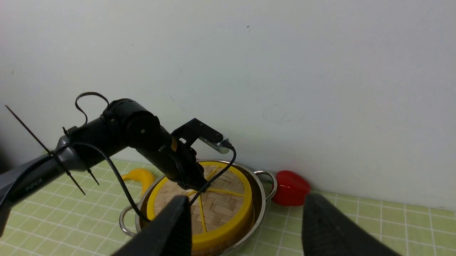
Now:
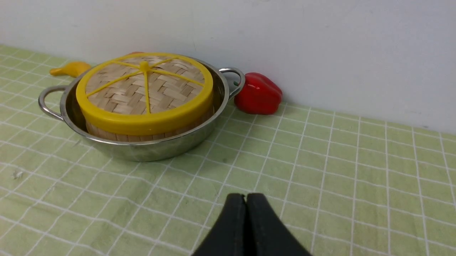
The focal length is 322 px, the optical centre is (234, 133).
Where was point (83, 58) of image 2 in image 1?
[141, 161]
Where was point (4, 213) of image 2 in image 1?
out of view
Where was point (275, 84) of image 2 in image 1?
[303, 179]
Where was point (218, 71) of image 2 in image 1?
[254, 173]
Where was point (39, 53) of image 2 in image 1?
hidden
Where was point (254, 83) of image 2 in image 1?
[285, 183]
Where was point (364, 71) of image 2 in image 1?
[378, 167]
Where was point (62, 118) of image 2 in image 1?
hidden
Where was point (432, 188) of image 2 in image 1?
out of view
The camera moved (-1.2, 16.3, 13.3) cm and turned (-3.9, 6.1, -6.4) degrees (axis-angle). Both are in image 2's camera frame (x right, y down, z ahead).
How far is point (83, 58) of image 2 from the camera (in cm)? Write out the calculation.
In image 1: (141, 161)
Lens distortion: small
With the camera's turn undone = (141, 161) rotated by (3.9, -6.1, 6.4) degrees = (101, 127)
Shift in y = 127 − 58 = 69 px
Pixels from centre = 127 − 133 = -6 px
Depth = (focal length × move down − pixels from centre × move ahead) / shift = (322 × 16.3 − (-6) × 13.3) / 69 = (5248.6 − (-79.8)) / 69 = 5328.4 / 69 = 77.2 cm
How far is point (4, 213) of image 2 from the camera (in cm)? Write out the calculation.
In image 1: out of view, so can't triangulate
Depth by eye ≈ 44.3 cm
